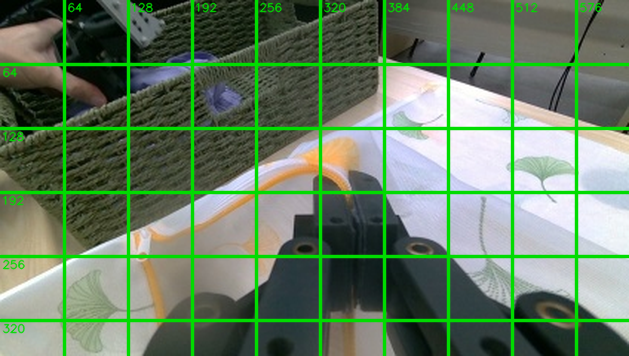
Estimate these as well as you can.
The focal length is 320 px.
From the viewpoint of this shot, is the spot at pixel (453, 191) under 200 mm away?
No.
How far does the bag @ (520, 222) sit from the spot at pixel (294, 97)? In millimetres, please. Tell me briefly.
Estimated: 242 mm.
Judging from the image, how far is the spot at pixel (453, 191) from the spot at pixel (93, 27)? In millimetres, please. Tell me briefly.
Roughly 371 mm.
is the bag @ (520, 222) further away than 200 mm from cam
Yes.
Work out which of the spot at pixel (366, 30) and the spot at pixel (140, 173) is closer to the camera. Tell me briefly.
Should be the spot at pixel (140, 173).
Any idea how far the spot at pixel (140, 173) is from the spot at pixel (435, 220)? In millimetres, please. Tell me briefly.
Around 257 mm, point to point.
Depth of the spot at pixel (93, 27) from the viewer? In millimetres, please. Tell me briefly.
Around 305 mm.
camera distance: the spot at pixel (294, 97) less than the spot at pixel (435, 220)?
No.
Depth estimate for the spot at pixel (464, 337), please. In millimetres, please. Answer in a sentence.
That's 48 mm.
